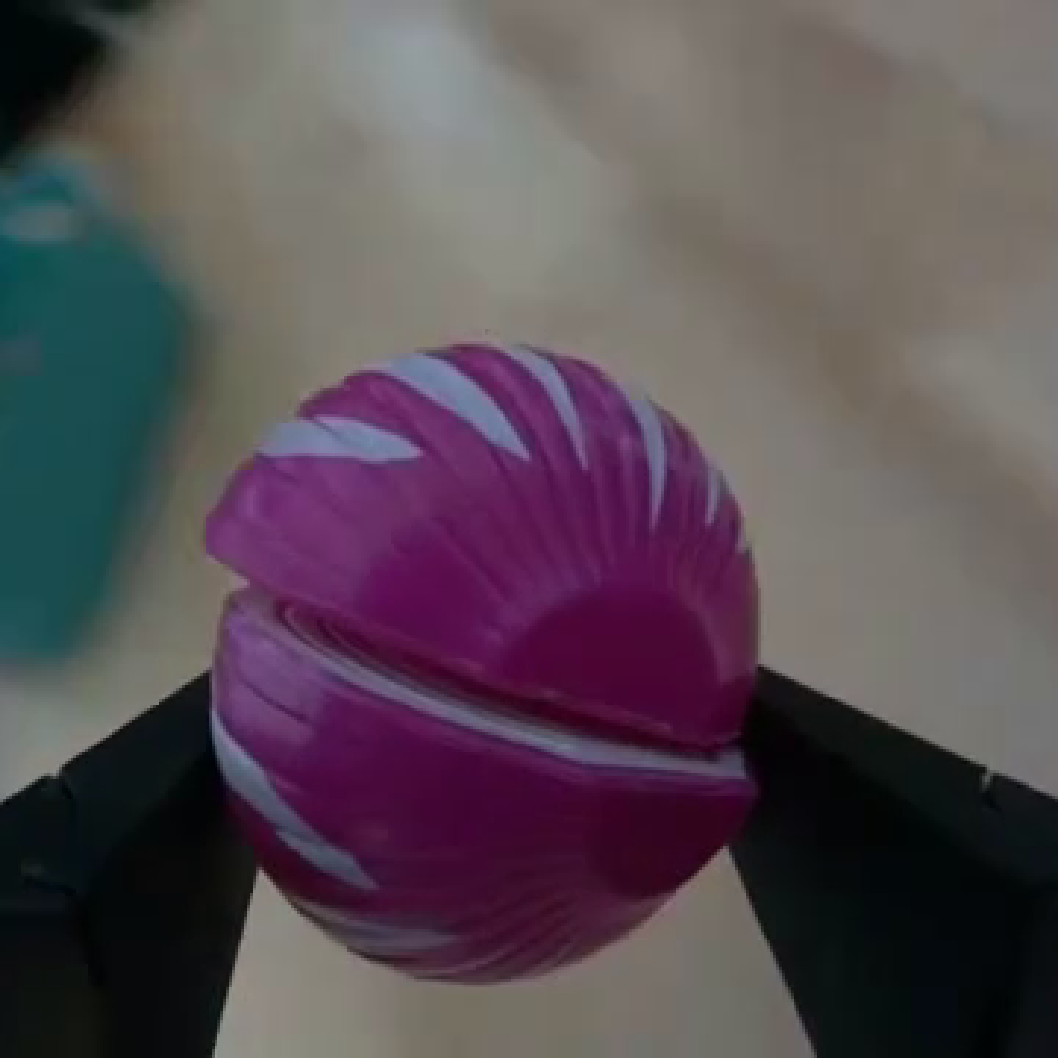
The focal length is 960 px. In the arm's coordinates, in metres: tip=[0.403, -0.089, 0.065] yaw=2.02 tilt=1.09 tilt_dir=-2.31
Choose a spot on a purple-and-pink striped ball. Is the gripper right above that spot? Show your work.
Purple-and-pink striped ball: pixel (480, 653)
Spot straight below the gripper: (488, 704)
Offset right in the image ≈ 0.019 m
Offset up in the image ≈ -0.014 m (measured parallel to the ground, though from here the point appears above the landing spot)
Image right, in the arm's axes = (cos(yaw), sin(yaw)) = (cos(2.02), sin(2.02)) = (-0.434, 0.901)
Image up, in the arm's axes = (-sin(yaw), cos(yaw)) = (-0.901, -0.434)
Move = offset right × image right + offset up × image up = 0.019 × (-0.434, 0.901) + (-0.014) × (-0.901, -0.434) = (0.004, 0.023) m
New position = tip + move = (0.403, -0.089) + (0.004, 0.023) = (0.407, -0.066) m
Length of the move = √(0.004² + 0.023²) = 0.023 m
Lined up (within 0.02 m)? 0.023 ≥ 0.02, so no
